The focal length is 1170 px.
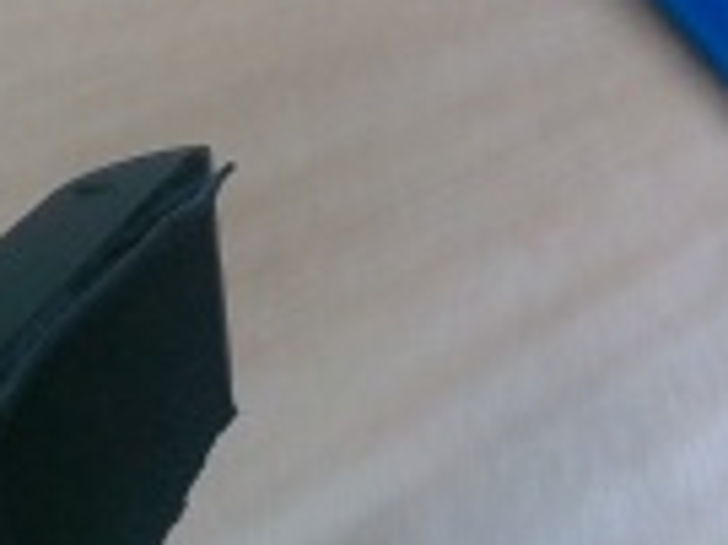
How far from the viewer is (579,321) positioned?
156 millimetres

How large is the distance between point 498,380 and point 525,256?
0.061 ft

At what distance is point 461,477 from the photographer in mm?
147

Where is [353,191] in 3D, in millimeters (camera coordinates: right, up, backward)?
(-1, 12, -169)

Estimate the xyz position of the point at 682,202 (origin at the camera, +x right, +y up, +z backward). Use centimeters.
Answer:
(4.6, 1.0, -16.3)

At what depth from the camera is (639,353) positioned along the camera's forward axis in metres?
0.153

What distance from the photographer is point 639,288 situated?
0.157m

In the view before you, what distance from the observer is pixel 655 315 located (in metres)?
0.155

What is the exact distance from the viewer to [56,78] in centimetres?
18.3

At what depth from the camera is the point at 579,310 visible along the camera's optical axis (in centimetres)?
15.6

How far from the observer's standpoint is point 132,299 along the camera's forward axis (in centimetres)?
8.5

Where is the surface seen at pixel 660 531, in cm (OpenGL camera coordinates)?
(3.6, -3.1, -14.1)

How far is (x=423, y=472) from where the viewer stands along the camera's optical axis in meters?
0.148

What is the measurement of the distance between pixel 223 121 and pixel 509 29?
46 millimetres

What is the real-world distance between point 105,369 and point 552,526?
77mm

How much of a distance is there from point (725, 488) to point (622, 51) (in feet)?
0.228

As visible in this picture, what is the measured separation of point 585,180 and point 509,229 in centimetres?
1.4
